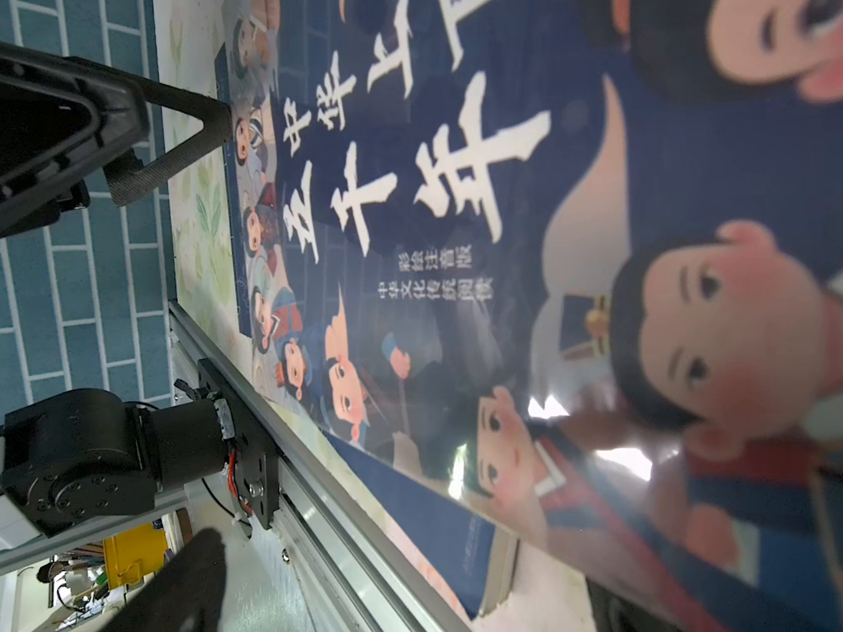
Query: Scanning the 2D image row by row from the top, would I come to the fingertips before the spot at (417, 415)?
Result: No
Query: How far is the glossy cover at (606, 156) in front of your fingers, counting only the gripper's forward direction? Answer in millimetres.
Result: Approx. 5 mm
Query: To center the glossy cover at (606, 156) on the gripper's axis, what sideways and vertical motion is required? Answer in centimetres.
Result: Right: 3 cm, then up: 8 cm
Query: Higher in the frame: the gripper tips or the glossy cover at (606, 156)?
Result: The glossy cover at (606, 156)
